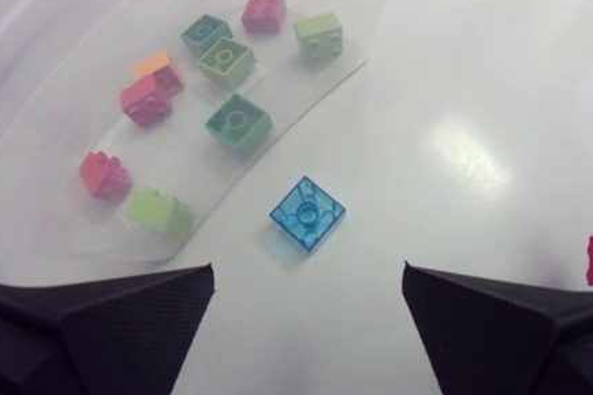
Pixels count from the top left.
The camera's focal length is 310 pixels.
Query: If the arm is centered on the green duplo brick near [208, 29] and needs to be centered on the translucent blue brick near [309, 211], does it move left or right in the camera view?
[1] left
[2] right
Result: 2
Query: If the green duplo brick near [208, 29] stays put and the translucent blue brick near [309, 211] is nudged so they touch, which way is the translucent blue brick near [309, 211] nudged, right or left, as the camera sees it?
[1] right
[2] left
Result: 2
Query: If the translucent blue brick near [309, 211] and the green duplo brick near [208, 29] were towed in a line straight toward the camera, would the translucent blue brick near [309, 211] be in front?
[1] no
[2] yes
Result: 1
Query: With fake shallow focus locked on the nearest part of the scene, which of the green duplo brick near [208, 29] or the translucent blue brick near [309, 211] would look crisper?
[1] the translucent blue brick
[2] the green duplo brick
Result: 2
